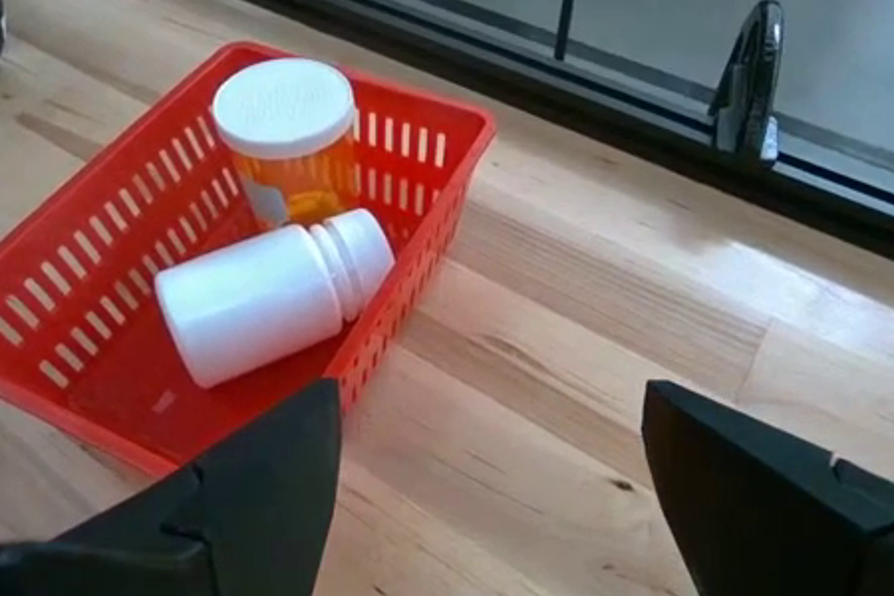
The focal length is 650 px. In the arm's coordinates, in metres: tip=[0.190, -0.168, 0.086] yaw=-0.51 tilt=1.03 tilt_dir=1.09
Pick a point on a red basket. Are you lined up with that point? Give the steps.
Red basket: at (54, 289)
Going straight down, the gripper lands at: (495, 566)
Gap right in the picture ≈ -0.135 m
Gap up in the picture ≈ 0.071 m
Picture right, in the arm's axes = (cos(yaw), sin(yaw)) = (cos(-0.51), sin(-0.51)) = (0.873, -0.488)
Picture up, in the arm's axes = (-sin(yaw), cos(yaw)) = (0.488, 0.873)
Move = gap right × picture right + gap up × picture up = -0.135 × (0.873, -0.488) + 0.071 × (0.488, 0.873) = (-0.083, 0.128) m
Target = tip + move = (0.190, -0.168) + (-0.083, 0.128) = (0.107, -0.040) m
Distance to move = √((-0.083)² + 0.128²) = 0.153 m
Lined up (within 0.02 m)? 0.153 ≥ 0.02, so no
